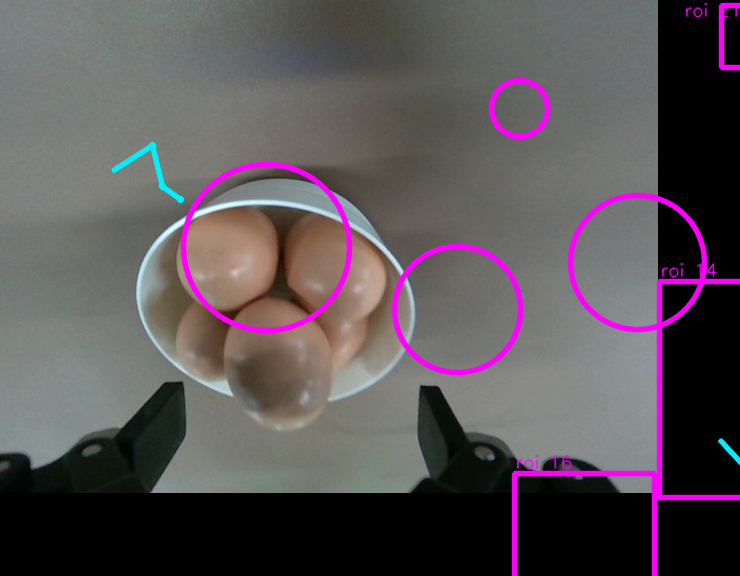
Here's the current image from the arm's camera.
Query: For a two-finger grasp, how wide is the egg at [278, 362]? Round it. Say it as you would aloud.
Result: four centimetres
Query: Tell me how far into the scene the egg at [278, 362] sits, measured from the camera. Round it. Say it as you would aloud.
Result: fifteen centimetres
